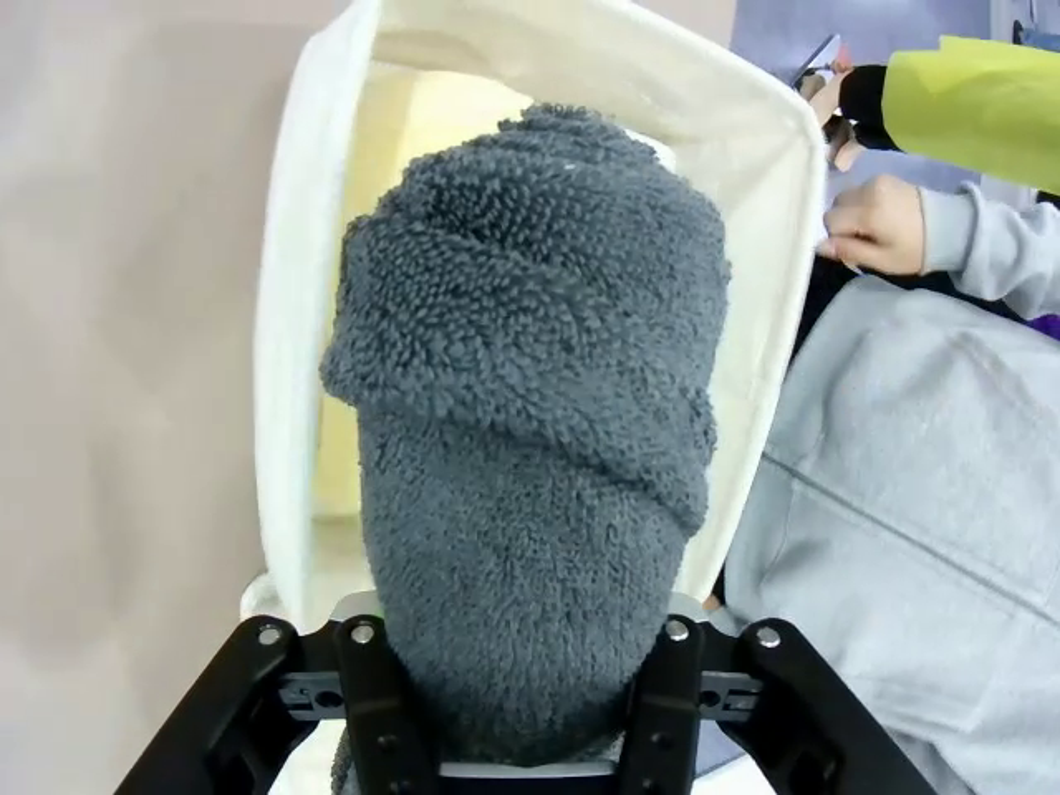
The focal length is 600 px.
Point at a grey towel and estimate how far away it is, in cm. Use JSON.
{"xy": [530, 429], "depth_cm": 8.3}
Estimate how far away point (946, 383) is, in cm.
40.2
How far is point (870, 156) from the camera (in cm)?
167.1
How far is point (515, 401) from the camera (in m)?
0.08
